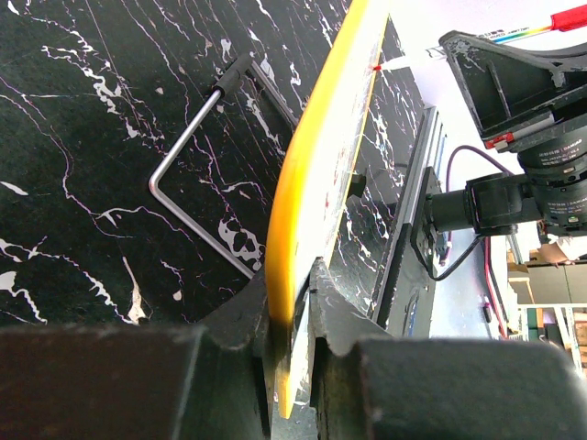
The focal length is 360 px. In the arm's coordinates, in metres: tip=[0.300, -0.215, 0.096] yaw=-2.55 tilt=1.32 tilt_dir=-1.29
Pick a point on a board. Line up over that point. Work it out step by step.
Board: pixel (308, 158)
Where the gripper would land: (168, 285)
Offset right in the picture ≈ -0.063 m (measured parallel to the ground, though from here the point appears right of the landing spot)
Offset up in the picture ≈ 0.007 m
Picture right, in the arm's axes = (cos(yaw), sin(yaw)) = (cos(-2.55), sin(-2.55)) = (-0.830, -0.558)
Picture up, in the arm's axes = (-sin(yaw), cos(yaw)) = (0.558, -0.830)
Move = offset right × picture right + offset up × picture up = -0.063 × (-0.830, -0.558) + 0.007 × (0.558, -0.830) = (0.056, 0.029) m
Goal = tip + move = (0.300, -0.215) + (0.056, 0.029) = (0.356, -0.186) m
Distance to move = √(0.056² + 0.029²) = 0.063 m
Lined up already (within 0.02 m)? 0.063 ≥ 0.02, so no
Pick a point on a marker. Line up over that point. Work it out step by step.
Marker: pixel (570, 22)
Where the gripper would land: (168, 285)
Offset right in the picture ≈ 0.162 m
Offset up in the picture ≈ 0.187 m
Picture right, in the arm's axes = (cos(yaw), sin(yaw)) = (cos(-2.55), sin(-2.55)) = (-0.830, -0.558)
Picture up, in the arm's axes = (-sin(yaw), cos(yaw)) = (0.558, -0.830)
Move = offset right × picture right + offset up × picture up = 0.162 × (-0.830, -0.558) + 0.187 × (0.558, -0.830) = (-0.030, -0.246) m
Goal = tip + move = (0.300, -0.215) + (-0.030, -0.246) = (0.270, -0.461) m
Distance to move = √((-0.030)² + (-0.246)²) = 0.248 m
Lined up already (within 0.02 m)? 0.248 ≥ 0.02, so no
